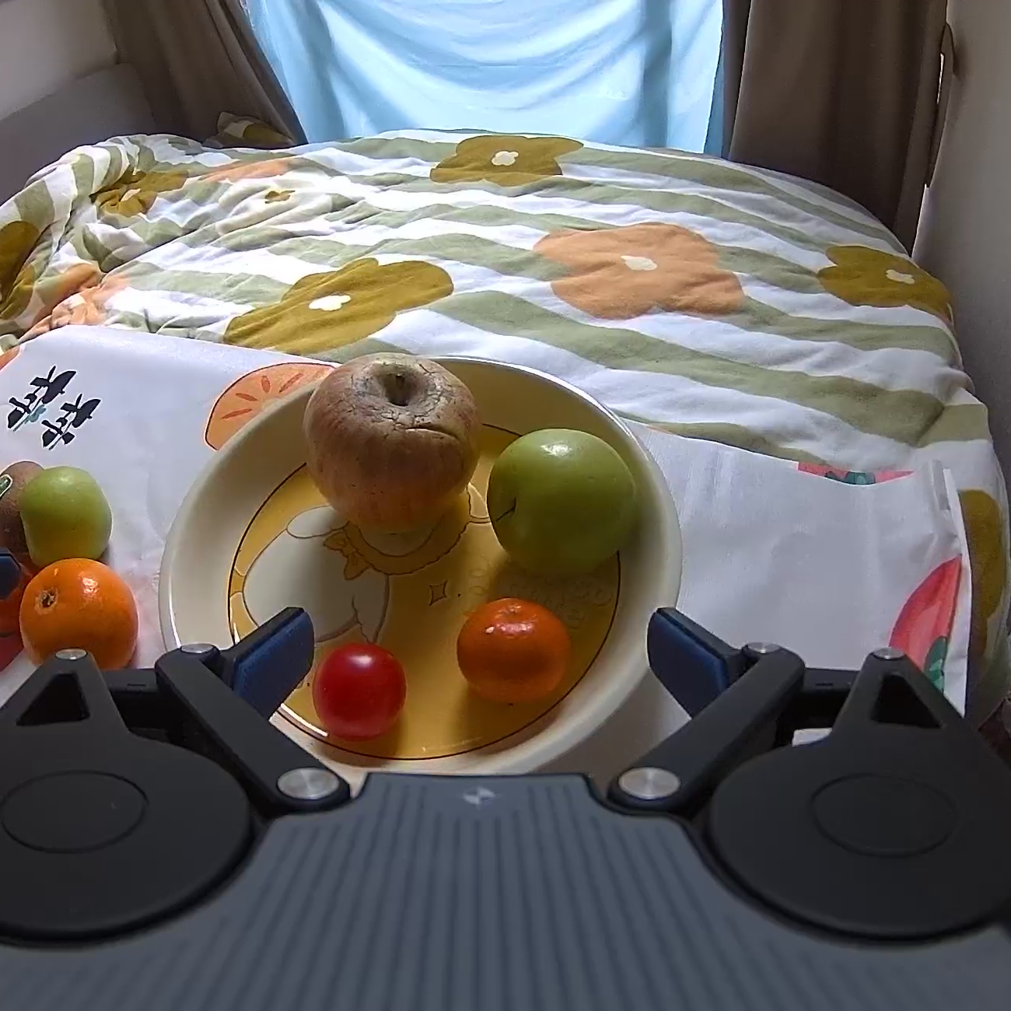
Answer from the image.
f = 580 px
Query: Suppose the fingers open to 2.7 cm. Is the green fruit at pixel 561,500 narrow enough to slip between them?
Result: no
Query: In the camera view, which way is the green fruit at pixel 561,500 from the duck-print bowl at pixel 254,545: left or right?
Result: right
